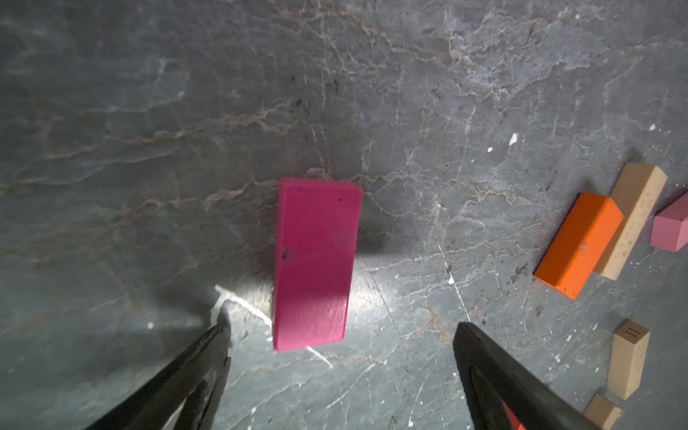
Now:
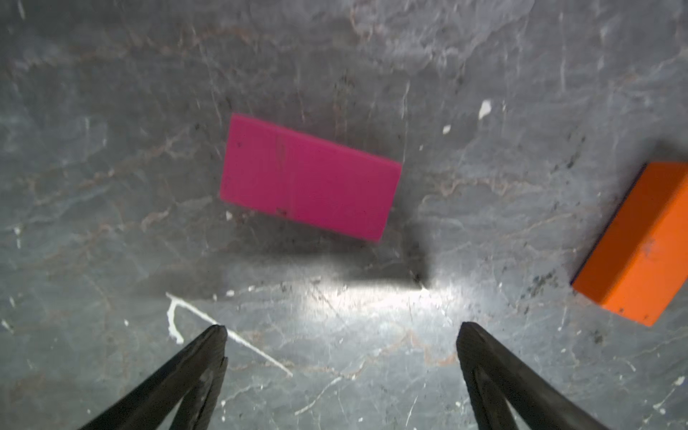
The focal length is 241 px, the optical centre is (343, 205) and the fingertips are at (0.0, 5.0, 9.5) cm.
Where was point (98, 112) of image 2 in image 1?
[181, 57]
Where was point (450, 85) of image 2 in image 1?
[498, 116]
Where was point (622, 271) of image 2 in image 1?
[568, 263]
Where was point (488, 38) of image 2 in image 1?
[525, 88]
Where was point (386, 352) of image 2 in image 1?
[415, 335]
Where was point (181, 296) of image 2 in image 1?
[233, 290]
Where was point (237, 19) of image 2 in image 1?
[363, 8]
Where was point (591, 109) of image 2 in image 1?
[563, 152]
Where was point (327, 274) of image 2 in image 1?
[384, 265]
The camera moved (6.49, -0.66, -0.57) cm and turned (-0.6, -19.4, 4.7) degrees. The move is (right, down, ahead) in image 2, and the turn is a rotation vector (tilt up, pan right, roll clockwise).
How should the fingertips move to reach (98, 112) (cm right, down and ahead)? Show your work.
Match in image 1: (181, 57)
Lens distortion: small
With the camera's turn undone = (181, 57) rotated by (0.6, 19.4, -4.7) degrees = (271, 85)
Parallax in x = 271 − 98 = 173 px
Pixels from centre = 271 − 343 = -72 px
Depth = (focal length × move right − pixels from centre × move ahead) / parallax = (241 × 6.49 − (-72) × (-0.57)) / 173 = (1564.09 − 41.04) / 173 = 1523.05 / 173 = 8.8 cm
Right of the camera ≈ -9.0 cm
Down from the camera ≈ -3.2 cm
Offset = (right, down, depth) − fingertips = (-9.0, -3.2, 8.8) − (0.0, 5.0, 9.5) = (-9.0, -8.2, -0.7) cm
Between the fingers? no
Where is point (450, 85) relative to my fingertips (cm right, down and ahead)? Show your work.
Match in image 1: (498, 116)
Lens distortion: small
With the camera's turn undone = (498, 116) rotated by (0.6, 19.4, -4.7) degrees = (642, 59)
Parallax in x = 642 − 450 = 192 px
Pixels from centre = 642 − 343 = 299 px
Depth = (focal length × move right − pixels from centre × move ahead) / parallax = (241 × 6.49 − 299 × (-0.57)) / 192 = (1564.09 − (-170.43)) / 192 = 1734.52 / 192 = 9.0 cm
Right of the camera ≈ 4.0 cm
Down from the camera ≈ -4.2 cm
Offset = (right, down, depth) − fingertips = (4.0, -4.2, 9.0) − (0.0, 5.0, 9.5) = (4.0, -9.2, -0.5) cm
Between the fingers? no
